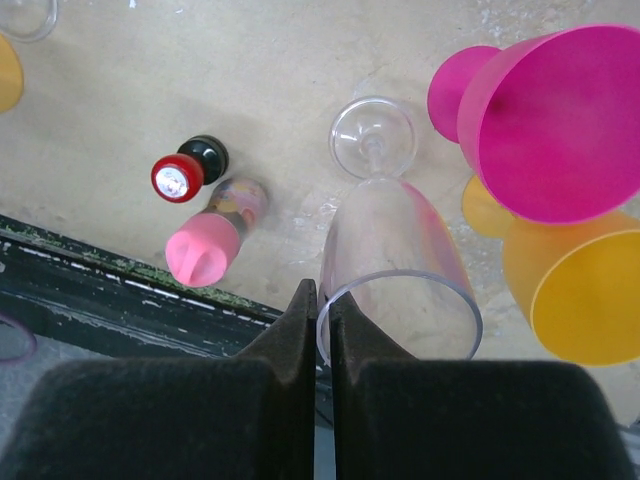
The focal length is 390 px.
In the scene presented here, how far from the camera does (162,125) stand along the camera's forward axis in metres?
0.340

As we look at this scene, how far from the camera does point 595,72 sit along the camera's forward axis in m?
0.175

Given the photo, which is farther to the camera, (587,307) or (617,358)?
(587,307)

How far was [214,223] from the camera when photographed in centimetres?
26.0

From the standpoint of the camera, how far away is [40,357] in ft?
1.529

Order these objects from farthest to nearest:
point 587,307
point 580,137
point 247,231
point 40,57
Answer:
1. point 40,57
2. point 247,231
3. point 587,307
4. point 580,137

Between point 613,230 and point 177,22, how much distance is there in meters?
0.326

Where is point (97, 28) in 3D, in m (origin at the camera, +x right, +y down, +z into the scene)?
(-0.183, -0.173, 0.310)

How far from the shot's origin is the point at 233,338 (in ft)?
1.425

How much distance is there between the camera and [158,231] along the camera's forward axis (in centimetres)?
38.7

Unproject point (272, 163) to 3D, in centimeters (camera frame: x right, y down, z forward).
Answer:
(-4.8, -7.3, 34.8)

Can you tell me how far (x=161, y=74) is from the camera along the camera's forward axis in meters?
0.322

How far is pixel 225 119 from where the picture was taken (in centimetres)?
33.5

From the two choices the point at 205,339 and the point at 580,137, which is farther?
the point at 205,339

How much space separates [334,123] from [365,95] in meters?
0.034

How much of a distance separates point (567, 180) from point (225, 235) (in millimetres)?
201

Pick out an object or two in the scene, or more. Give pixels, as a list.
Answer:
- glass (392, 251)

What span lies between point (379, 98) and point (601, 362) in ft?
0.783
